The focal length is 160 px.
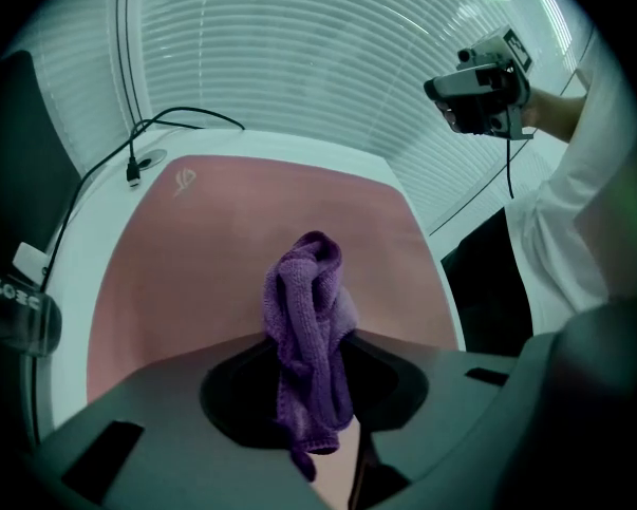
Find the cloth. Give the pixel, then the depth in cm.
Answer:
(311, 319), 8.1 cm

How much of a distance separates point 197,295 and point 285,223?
0.110 meters

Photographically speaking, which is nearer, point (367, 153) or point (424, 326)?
point (424, 326)

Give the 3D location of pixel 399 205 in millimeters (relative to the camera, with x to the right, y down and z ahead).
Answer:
(141, -85, 252)

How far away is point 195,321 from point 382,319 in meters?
0.165

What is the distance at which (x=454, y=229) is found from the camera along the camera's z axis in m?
0.726

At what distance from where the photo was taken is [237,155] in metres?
0.208

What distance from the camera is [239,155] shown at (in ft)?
0.686

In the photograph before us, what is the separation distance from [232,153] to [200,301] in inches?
8.94

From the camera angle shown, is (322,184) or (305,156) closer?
(322,184)

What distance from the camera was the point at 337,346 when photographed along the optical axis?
0.085 meters

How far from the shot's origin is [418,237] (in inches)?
8.87

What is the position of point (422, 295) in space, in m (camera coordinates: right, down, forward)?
(0.126, 0.049, 0.173)

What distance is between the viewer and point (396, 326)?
0.145m

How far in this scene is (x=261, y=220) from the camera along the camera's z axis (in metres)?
0.162

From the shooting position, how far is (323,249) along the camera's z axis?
0.110 m

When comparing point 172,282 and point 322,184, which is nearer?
point 172,282

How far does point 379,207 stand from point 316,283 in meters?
0.188
